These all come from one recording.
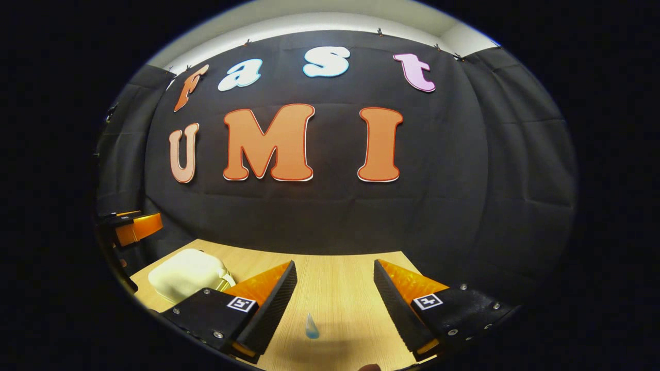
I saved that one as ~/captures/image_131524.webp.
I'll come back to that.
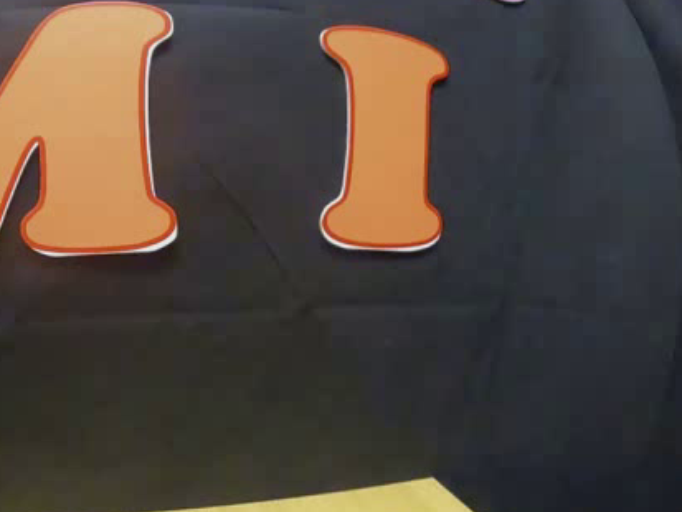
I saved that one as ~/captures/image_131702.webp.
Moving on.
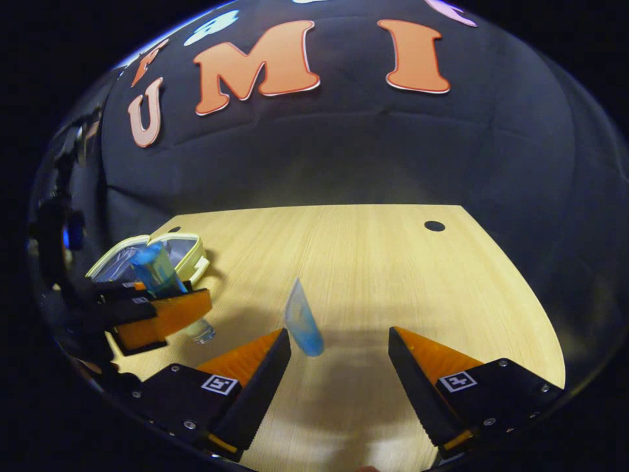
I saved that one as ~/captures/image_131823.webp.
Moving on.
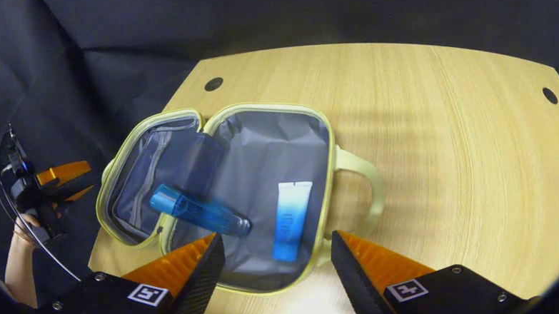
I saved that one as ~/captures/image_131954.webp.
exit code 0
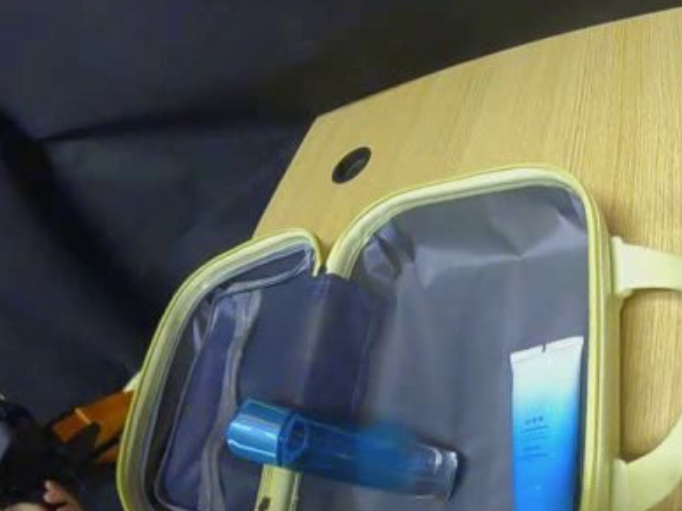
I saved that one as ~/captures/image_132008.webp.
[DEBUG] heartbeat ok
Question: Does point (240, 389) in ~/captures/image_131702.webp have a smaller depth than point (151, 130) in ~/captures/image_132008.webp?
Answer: yes

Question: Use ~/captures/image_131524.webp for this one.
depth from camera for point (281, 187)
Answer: approximately 59.4 centimeters

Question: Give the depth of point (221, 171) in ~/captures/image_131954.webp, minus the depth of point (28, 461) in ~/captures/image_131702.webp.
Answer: -9.7 centimeters

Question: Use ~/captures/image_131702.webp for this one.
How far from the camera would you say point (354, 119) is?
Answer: approximately 59.8 centimeters

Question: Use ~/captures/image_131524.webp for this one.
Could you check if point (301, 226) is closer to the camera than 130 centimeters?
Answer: yes

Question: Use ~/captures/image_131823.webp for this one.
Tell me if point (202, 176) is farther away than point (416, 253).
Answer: yes

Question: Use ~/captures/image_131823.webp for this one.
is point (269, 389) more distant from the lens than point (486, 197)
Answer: no

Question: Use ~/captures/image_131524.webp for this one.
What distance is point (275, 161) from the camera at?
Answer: approximately 56.4 centimeters

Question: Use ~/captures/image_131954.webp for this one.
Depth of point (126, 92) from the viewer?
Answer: approximately 71.5 centimeters

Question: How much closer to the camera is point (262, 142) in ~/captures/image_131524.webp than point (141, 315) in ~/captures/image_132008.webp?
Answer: 47.8 centimeters

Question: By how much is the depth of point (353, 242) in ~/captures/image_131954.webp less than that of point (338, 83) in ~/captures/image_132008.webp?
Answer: 56.8 centimeters

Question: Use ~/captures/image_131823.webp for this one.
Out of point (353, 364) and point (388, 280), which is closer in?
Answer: point (353, 364)

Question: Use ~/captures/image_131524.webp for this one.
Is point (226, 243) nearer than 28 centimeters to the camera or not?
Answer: no

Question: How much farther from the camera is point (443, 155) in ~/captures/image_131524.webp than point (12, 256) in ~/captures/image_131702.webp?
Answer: 11.1 centimeters

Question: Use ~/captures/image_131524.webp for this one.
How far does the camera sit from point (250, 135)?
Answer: approximately 53.4 centimeters

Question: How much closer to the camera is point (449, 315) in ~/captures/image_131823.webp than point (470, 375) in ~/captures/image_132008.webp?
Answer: 11.5 centimeters

